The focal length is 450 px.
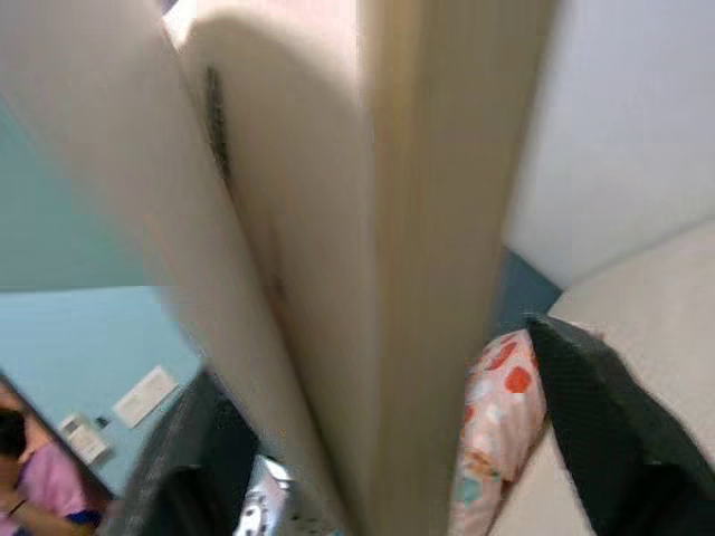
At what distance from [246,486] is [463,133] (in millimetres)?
69

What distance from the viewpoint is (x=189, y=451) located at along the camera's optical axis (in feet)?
0.223

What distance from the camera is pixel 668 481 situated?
2.64 inches

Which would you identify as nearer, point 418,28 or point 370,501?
point 418,28

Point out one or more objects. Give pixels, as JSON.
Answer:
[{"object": "page block", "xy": [369, 279]}]

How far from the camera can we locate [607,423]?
0.078 metres

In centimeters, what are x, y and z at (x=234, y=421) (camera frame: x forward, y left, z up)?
(7.7, 2.2, -2.8)

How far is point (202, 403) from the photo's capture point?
7.6cm

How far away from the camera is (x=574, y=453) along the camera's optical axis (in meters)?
0.090

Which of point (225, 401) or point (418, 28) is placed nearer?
point (418, 28)

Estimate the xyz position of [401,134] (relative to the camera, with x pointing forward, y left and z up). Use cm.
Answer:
(5.5, -0.5, 1.5)

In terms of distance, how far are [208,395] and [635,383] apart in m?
0.077

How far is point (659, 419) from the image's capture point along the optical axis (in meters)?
0.074

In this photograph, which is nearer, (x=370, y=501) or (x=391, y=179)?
(x=391, y=179)

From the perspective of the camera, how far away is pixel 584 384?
85mm

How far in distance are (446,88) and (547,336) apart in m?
0.067

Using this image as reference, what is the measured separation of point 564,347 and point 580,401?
0.44 inches

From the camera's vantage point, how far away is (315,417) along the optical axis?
0.085m
